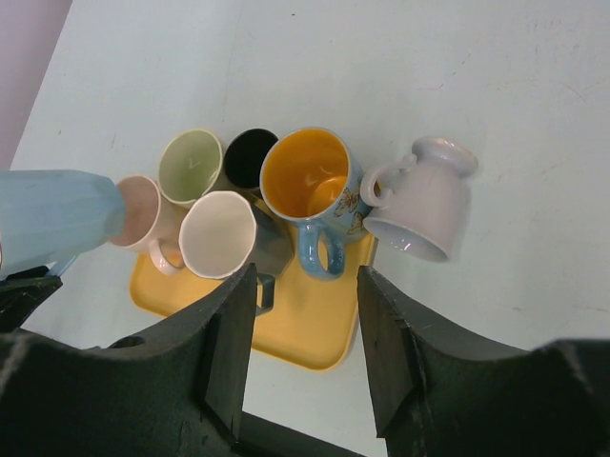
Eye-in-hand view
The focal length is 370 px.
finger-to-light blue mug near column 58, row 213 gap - 10 inches
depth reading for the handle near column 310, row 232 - 12 inches
